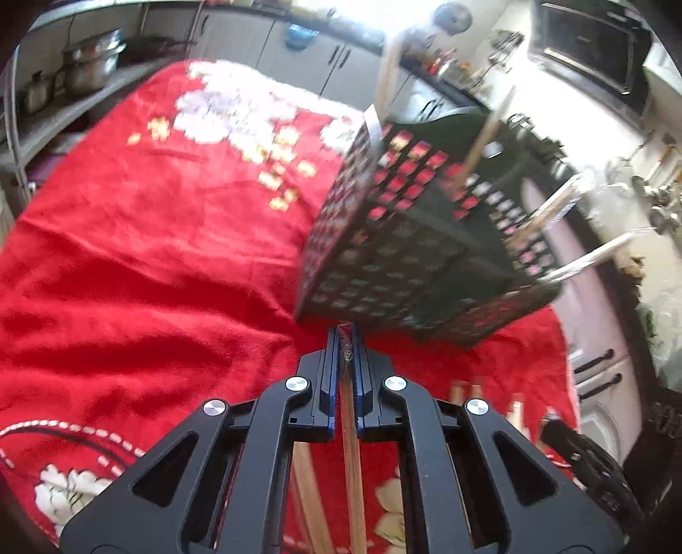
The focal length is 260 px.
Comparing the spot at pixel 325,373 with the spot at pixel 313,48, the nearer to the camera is the spot at pixel 325,373.
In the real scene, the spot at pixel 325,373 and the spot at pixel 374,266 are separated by 0.066 m, point to point.
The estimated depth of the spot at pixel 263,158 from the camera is 0.249 m.
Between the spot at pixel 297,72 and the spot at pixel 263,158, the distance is 1.321 m.
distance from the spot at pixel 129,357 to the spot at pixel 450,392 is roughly 0.229 m
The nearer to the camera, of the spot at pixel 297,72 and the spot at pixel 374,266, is the spot at pixel 374,266.
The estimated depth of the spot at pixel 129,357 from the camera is 0.105 m.
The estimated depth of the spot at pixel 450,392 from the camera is 0.186 m.
